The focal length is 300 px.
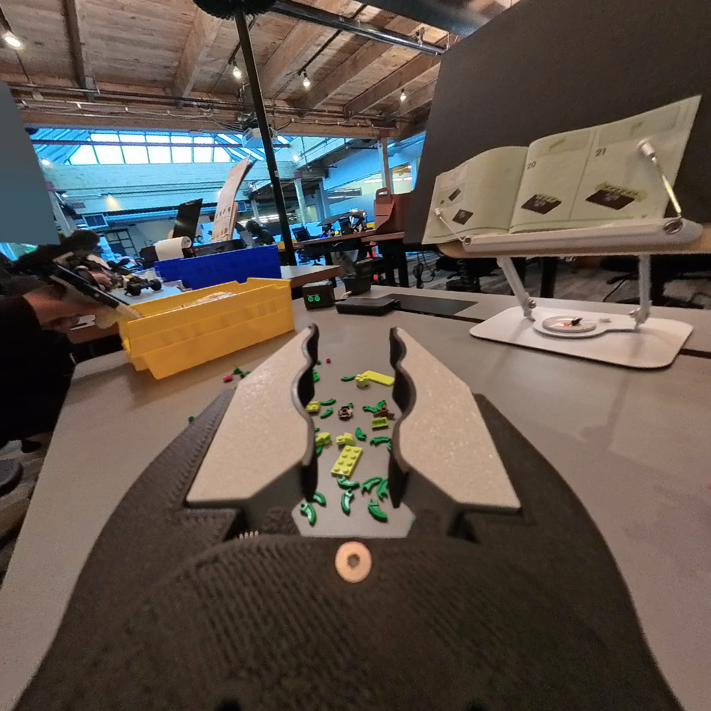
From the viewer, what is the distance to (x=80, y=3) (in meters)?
2.855

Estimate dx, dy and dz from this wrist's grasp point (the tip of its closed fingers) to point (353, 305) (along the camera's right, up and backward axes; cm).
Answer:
(-0.5, 9.7, -51.3)

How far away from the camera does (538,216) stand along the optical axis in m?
0.333

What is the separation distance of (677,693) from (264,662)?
0.178 meters

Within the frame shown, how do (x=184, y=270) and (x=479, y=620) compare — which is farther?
(x=184, y=270)

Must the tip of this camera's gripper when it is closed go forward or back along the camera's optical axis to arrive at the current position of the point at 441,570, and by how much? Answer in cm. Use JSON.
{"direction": "back", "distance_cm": 10.4}

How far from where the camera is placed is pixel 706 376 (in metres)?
0.287

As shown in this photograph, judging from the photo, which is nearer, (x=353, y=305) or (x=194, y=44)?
(x=353, y=305)

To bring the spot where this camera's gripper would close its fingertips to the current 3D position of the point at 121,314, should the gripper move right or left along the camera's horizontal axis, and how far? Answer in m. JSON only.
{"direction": "left", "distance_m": 0.447}

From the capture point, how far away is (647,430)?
23.6cm

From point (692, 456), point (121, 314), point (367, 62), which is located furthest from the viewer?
point (367, 62)

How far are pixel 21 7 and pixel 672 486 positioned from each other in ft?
19.627

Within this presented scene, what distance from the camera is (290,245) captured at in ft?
5.842

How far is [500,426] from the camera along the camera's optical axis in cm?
8.1

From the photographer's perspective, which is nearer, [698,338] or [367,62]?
[698,338]

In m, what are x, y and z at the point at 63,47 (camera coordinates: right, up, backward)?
(-3.644, 3.843, -3.723)

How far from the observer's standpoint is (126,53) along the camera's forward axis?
4.020 metres

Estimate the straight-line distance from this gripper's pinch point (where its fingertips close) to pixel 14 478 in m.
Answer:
0.431

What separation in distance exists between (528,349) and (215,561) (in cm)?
42.7

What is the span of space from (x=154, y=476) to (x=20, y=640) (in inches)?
8.42

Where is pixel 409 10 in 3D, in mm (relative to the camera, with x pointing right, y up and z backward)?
(466, 2969, -2564)

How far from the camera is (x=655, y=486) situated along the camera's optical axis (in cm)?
19.2

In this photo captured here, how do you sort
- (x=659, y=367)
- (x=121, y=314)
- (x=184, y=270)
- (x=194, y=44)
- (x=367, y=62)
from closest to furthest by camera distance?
1. (x=659, y=367)
2. (x=121, y=314)
3. (x=184, y=270)
4. (x=194, y=44)
5. (x=367, y=62)

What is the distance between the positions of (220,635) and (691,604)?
8.33 inches

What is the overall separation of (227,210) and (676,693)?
5.272 feet

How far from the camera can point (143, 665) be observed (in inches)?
1.56

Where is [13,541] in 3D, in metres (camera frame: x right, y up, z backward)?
(-1.221, -0.664, -1.066)
